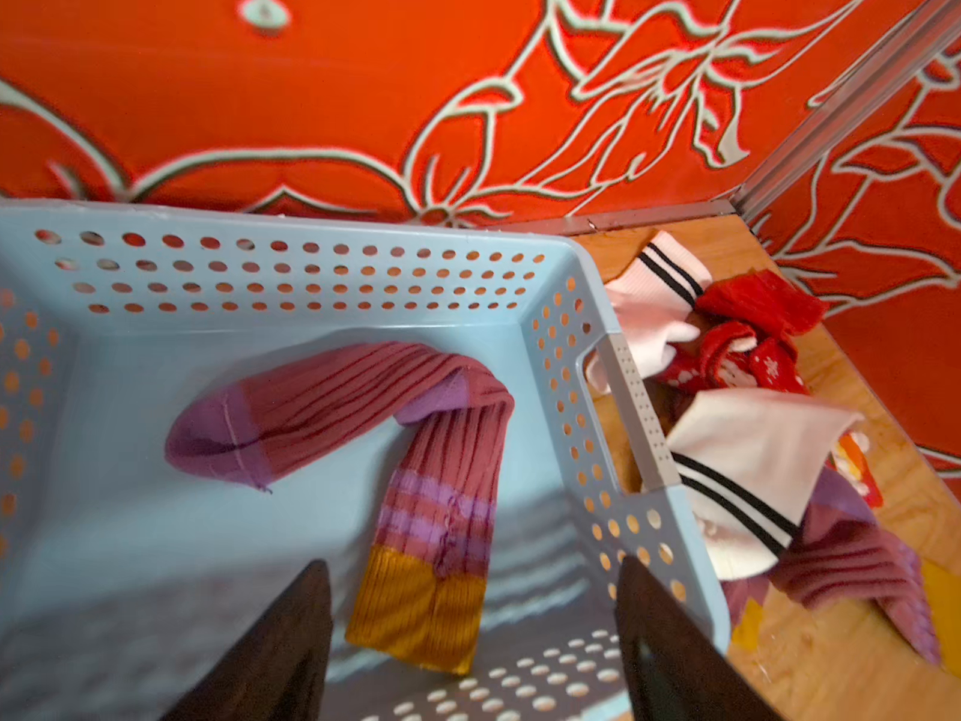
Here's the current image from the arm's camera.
Centering the claw on the pale blue perforated plastic basket at (77, 313) means moving it 20.2 cm to the left and 0.9 cm up.
Relative to the camera, the pale blue perforated plastic basket at (77, 313) sits at a depth of 20.7 cm.
